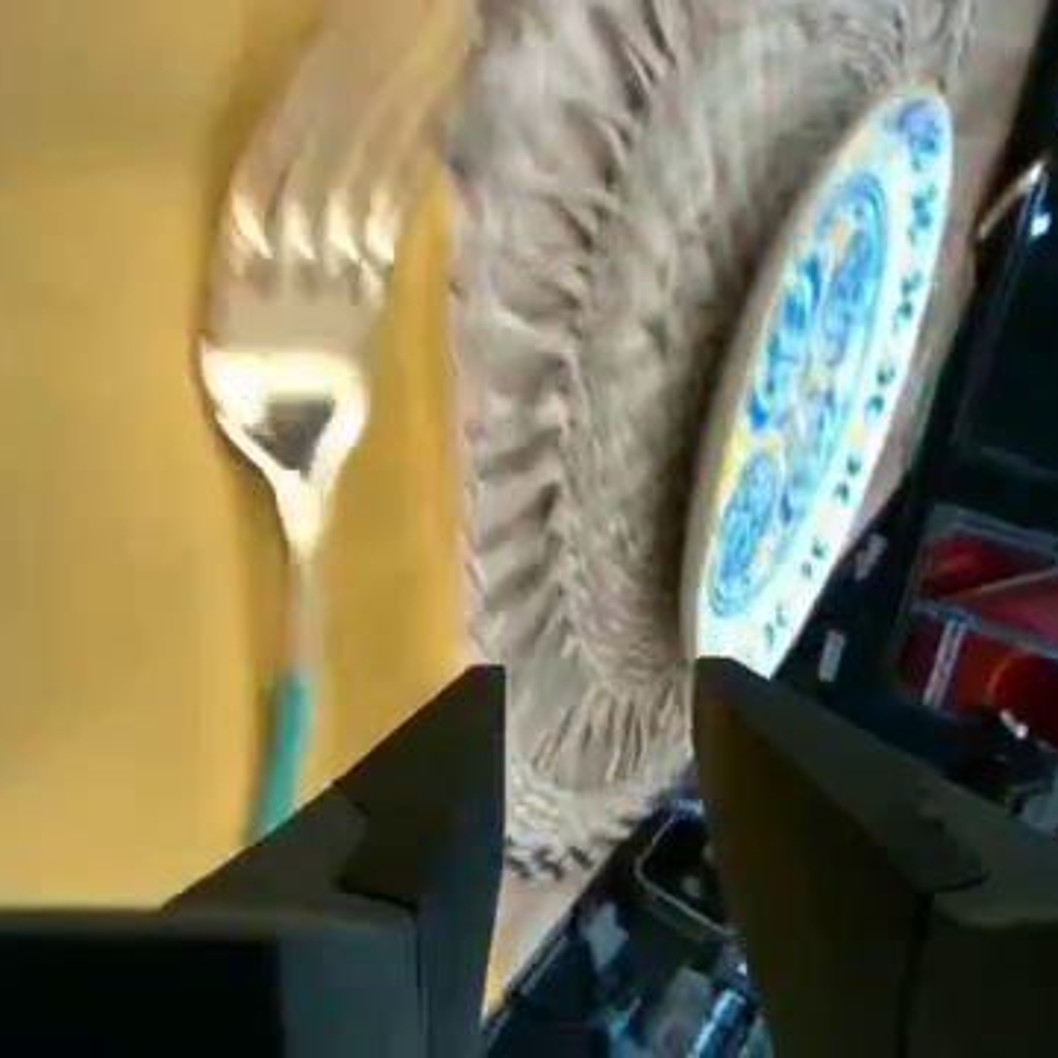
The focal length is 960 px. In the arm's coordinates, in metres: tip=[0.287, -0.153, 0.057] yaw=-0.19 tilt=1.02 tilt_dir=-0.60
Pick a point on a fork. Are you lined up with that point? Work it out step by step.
Fork: pixel (339, 163)
Going straight down, the gripper lands at: (271, 538)
Offset right in the image: about 0.028 m
Offset up in the image: about 0.043 m
Image right, in the arm's axes = (cos(yaw), sin(yaw)) = (cos(-0.19), sin(-0.19)) = (0.982, -0.189)
Image up, in the arm's axes = (-sin(yaw), cos(yaw)) = (0.189, 0.982)
Move = offset right * image right + offset up * image up = 0.028 * (0.982, -0.189) + 0.043 * (0.189, 0.982) = (0.036, 0.037) m
New position = tip + move = (0.287, -0.153) + (0.036, 0.037) = (0.323, -0.116) m
Distance to move = sqrt(0.036^2 + 0.037^2) = 0.052 m
Lined up (within 0.02 m)? 0.052 >= 0.02, so no
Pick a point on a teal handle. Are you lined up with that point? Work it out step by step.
Teal handle: pixel (280, 780)
Going straight down, the gripper lands at: (271, 538)
Offset right in the image: about -0.010 m
Offset up in the image: about -0.043 m
Image right, in the arm's axes = (cos(yaw), sin(yaw)) = (cos(-0.19), sin(-0.19)) = (0.982, -0.189)
Image up, in the arm's axes = (-sin(yaw), cos(yaw)) = (0.189, 0.982)
Move = offset right * image right + offset up * image up = -0.010 * (0.982, -0.189) + (-0.043) * (0.189, 0.982) = (-0.018, -0.040) m
New position = tip + move = (0.287, -0.153) + (-0.018, -0.040) = (0.269, -0.193) m
Distance to move = sqrt((-0.018)^2 + (-0.040)^2) = 0.044 m
Lined up (within 0.02 m)? 0.044 >= 0.02, so no
